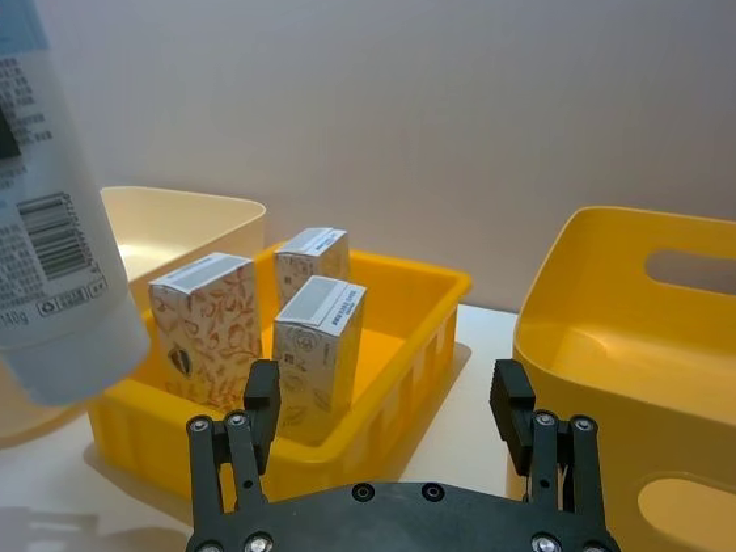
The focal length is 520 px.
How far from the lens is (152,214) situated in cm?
62.0

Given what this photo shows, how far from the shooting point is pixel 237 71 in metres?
0.53

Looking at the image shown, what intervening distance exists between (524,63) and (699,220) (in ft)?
0.62

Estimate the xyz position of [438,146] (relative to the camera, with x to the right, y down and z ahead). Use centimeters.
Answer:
(6.5, -12.2, 48.3)

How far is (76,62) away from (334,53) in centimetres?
34.5

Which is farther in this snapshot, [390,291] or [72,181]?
[390,291]

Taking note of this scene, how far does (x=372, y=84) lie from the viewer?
0.48m

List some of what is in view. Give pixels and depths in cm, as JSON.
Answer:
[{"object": "tube", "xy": [13, 196], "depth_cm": 15.4}, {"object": "tray", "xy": [381, 407], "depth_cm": 26.8}]

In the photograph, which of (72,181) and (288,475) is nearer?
(72,181)

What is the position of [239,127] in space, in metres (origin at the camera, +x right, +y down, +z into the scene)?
(-0.140, -0.161, 0.555)

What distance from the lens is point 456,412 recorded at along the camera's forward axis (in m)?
0.37

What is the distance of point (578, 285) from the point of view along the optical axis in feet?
1.49

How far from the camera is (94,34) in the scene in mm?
582

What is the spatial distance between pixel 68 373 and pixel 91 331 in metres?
0.02

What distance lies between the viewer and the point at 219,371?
1.072 feet

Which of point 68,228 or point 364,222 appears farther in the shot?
point 364,222

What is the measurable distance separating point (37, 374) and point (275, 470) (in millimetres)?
105

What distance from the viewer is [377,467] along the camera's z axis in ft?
1.00
